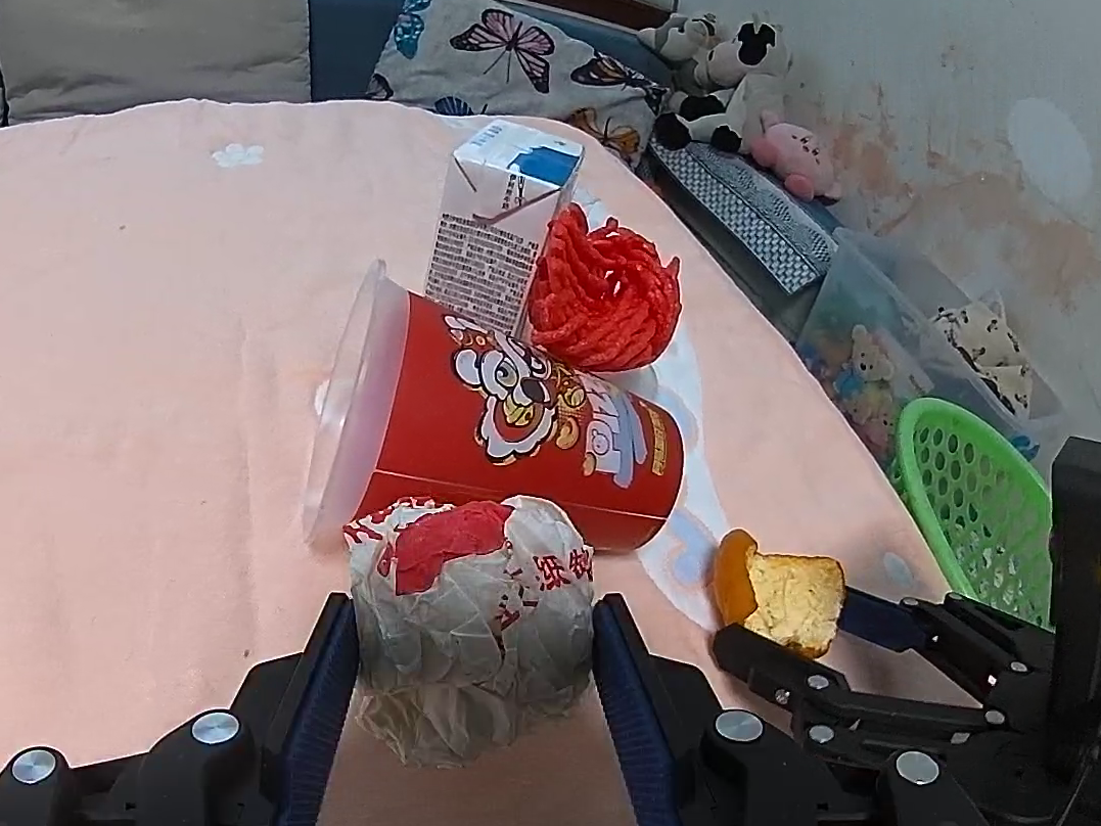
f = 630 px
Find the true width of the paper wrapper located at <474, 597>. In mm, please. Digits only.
43
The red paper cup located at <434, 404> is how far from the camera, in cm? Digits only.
16.8
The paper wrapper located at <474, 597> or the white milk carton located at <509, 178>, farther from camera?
white milk carton
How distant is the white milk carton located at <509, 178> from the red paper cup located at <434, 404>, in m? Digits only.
0.089
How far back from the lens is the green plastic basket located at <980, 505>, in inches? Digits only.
16.9
